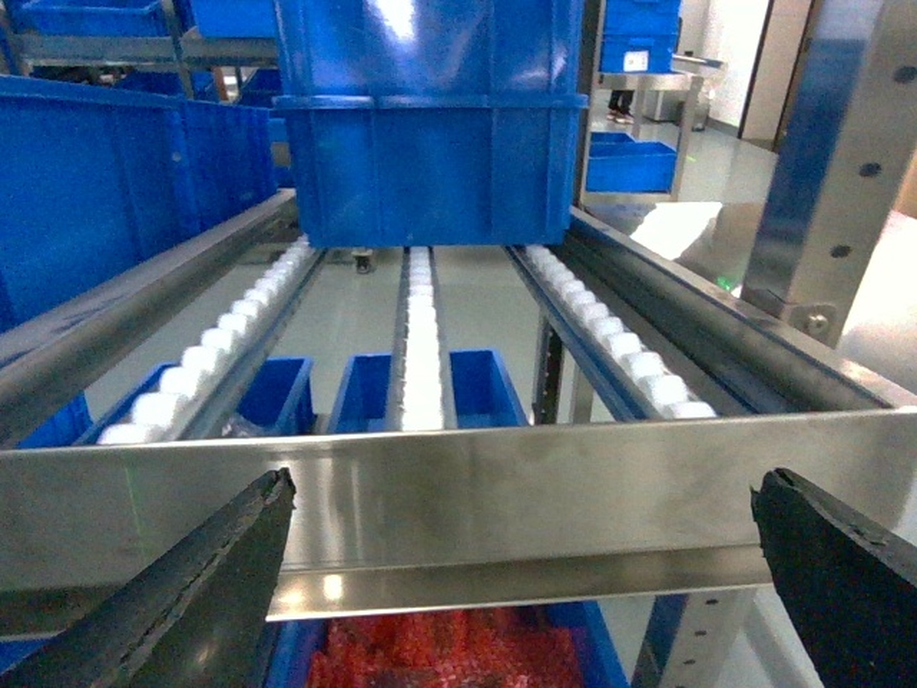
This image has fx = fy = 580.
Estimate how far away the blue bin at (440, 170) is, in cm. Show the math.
True size: about 31.8 cm
Opposite edges: (294, 172), (572, 170)
Apparent size = sqrt((572 - 294)^2 + (172 - 170)^2) = 278 px
Depth = focal length * true size / apparent size = 580 * 31.8 / 278 = 66.3 cm
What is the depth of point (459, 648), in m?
0.705
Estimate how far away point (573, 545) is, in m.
0.268
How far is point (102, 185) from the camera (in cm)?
52.6
